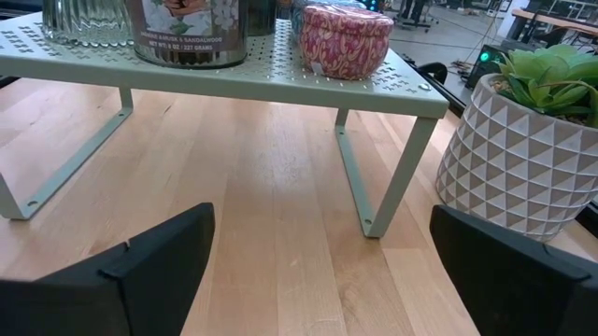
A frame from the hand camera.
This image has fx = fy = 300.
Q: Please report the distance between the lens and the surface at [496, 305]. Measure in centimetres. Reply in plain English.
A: Relative to the camera, the surface at [496, 305] sits at a depth of 7.7 cm.
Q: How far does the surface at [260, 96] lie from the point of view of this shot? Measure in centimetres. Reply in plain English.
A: The surface at [260, 96] appears at a camera distance of 18.6 cm.
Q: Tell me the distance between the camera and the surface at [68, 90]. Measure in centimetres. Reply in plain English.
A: The range from the camera to the surface at [68, 90] is 42.9 cm.
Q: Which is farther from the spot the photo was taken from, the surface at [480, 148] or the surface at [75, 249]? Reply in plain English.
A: Out of the surface at [480, 148] and the surface at [75, 249], the one further from the camera is the surface at [480, 148].
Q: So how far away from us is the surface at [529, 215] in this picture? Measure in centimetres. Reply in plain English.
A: Looking through the camera, the surface at [529, 215] is about 26.7 cm away.
